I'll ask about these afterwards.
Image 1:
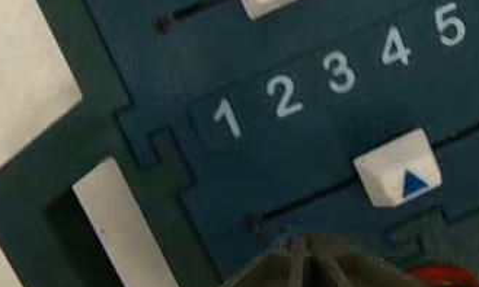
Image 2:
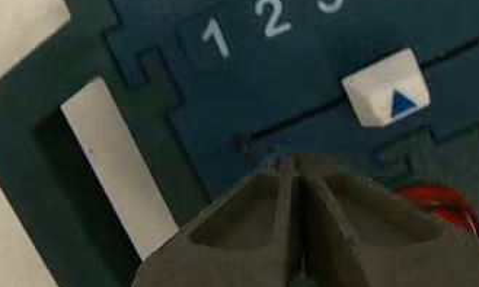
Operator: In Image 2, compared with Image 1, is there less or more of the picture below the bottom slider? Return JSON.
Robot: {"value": "more"}
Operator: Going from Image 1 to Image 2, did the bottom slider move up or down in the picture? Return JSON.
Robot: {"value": "up"}
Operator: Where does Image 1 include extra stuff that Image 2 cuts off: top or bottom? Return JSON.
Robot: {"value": "top"}
